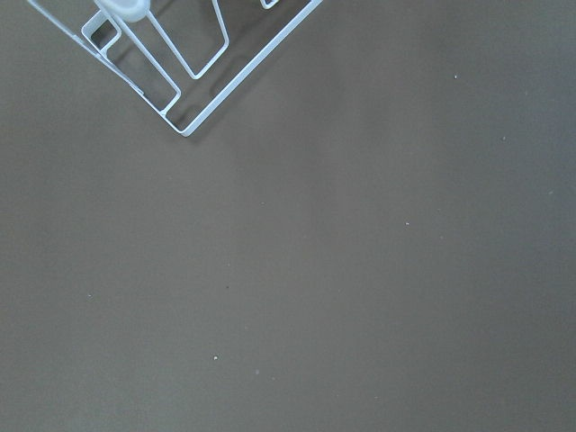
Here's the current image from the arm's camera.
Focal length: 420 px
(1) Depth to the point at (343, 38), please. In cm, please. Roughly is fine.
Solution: 36 cm
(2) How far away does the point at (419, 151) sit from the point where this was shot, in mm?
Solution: 356 mm
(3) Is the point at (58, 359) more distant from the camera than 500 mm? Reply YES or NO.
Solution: NO
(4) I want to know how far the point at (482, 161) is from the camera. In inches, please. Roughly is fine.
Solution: 14 in
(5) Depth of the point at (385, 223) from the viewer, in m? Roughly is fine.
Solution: 0.36 m
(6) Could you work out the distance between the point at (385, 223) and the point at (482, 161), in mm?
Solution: 97 mm
